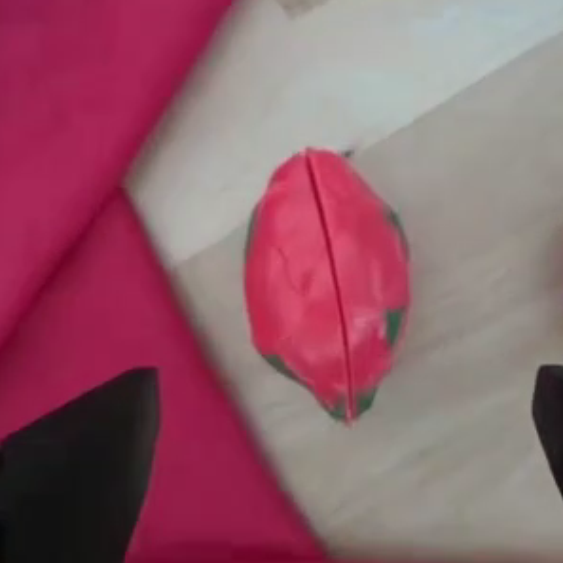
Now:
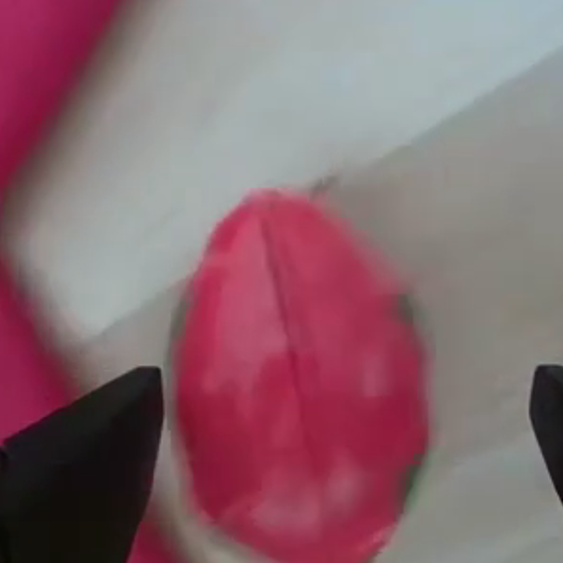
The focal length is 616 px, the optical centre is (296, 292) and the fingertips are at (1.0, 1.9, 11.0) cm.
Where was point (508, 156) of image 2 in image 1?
[475, 132]
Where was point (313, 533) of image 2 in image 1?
[333, 358]
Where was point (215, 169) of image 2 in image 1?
[273, 143]
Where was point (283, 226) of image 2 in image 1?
[321, 168]
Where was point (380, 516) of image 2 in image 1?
[381, 348]
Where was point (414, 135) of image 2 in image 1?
[410, 119]
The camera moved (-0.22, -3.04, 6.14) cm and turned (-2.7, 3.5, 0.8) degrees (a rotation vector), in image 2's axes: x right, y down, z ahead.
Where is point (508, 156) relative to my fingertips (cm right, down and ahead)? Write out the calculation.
In image 1: (475, 132)
Lens distortion: small
With the camera's turn undone = (475, 132) rotated by (2.7, -3.5, -0.8) degrees = (435, 101)
Parallax in x = 435 - 508 = -73 px
Pixels from centre = 435 - 296 = 139 px
Depth = (focal length * move right - pixels from centre * move ahead) / parallax = (616 * (-0.22) - 139 * 6.14) / (-73) = (-135.52 - 853.46) / (-73) = -988.98 / (-73) = 13.5 cm
Right of the camera = (x - centre x) * depth / focal length = (508 - 296) * 13.5 / 616 = 4.6 cm
Down from the camera = (y - centre y) * depth / focal length = (156 - 292) * 13.5 / 616 = -3.0 cm
Offset = (right, down, depth) - fingertips = (4.6, -3.0, 13.5) - (1.0, 1.9, 11.0) = (3.6, -4.9, 2.5) cm
Would closing now pinch that exact spot? no
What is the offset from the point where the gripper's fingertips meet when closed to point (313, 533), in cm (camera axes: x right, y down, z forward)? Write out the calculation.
In image 1: (333, 358)
Lens distortion: small
With the camera's turn undone = (333, 358) rotated by (2.7, -3.5, -0.8) degrees = (296, 328)
Parallax in y = 328 - 533 = -205 px
Pixels from centre = 328 - 292 = 36 px
Depth = (focal length * move down - pixels from centre * move ahead) / parallax = (616 * (-3.04) - 36 * 6.14) / (-205) = (-1872.64 - 221.04) / (-205) = -2093.68 / (-205) = 10.2 cm
Right of the camera = (x - centre x) * depth / focal length = (313 - 296) * 10.2 / 616 = 0.3 cm
Down from the camera = (y - centre y) * depth / focal length = (533 - 292) * 10.2 / 616 = 4.0 cm
Offset = (right, down, depth) - fingertips = (0.3, 4.0, 10.2) - (1.0, 1.9, 11.0) = (-0.7, 2.1, -0.8) cm
Would closing now pinch that exact spot? maybe
